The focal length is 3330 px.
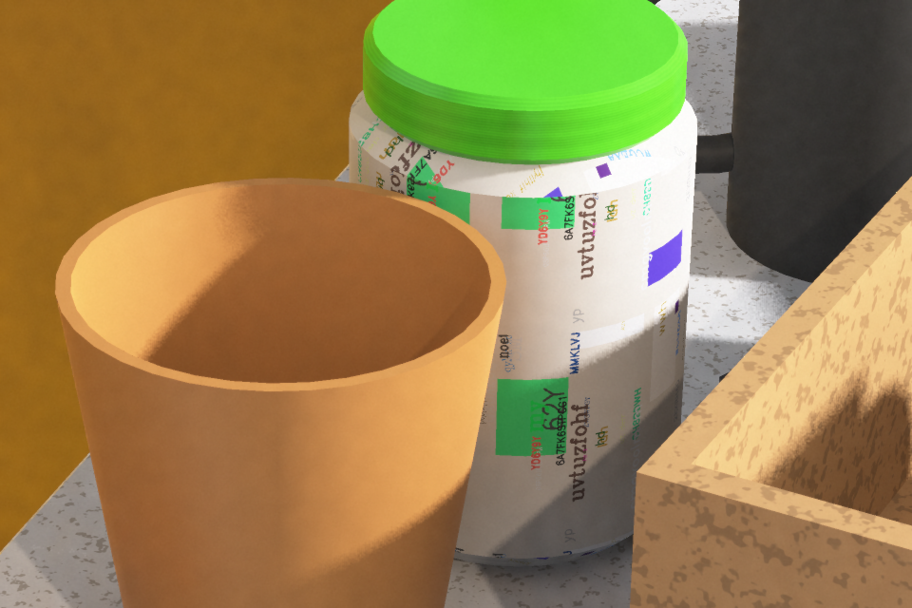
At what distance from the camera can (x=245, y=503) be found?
2.058 ft

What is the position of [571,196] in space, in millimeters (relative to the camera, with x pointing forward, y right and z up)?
(676, 23, 22)

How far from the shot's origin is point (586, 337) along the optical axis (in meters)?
0.69

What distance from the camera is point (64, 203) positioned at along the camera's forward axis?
151.7 cm

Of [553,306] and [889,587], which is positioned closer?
[889,587]

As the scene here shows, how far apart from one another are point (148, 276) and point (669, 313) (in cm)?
11.2

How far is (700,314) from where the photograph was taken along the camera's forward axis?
2.709 ft

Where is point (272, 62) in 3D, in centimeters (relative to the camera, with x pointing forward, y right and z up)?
(173.3, -9.6, 12.6)

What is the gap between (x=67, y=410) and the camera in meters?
1.56

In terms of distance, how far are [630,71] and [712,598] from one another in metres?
0.12

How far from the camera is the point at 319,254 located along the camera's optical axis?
0.69 meters

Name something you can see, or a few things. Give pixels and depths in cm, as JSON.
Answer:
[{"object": "jar", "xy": [568, 231], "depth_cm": 67.9}]

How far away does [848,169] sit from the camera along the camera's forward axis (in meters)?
0.82

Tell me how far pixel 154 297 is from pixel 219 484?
0.07 m

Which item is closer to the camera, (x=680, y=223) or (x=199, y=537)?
(x=199, y=537)

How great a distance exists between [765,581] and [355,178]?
5.57 inches

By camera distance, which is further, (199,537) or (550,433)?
(550,433)

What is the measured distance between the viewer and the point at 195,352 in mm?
691
